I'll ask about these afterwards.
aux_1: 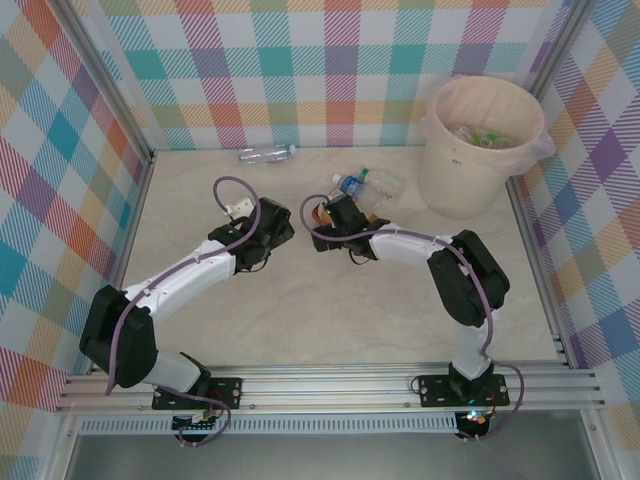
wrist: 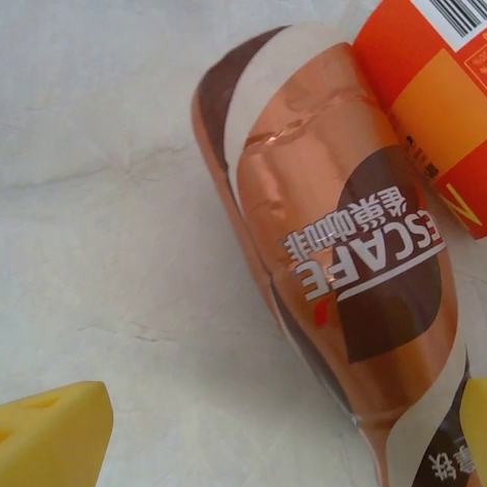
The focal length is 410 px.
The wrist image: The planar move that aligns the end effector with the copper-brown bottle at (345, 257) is 1.5 centimetres to the right and 2.6 centimetres up.
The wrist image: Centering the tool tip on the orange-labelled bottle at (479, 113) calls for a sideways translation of 5.3 centimetres to the right.
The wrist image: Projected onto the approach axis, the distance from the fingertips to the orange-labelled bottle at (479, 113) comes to 4.7 centimetres.
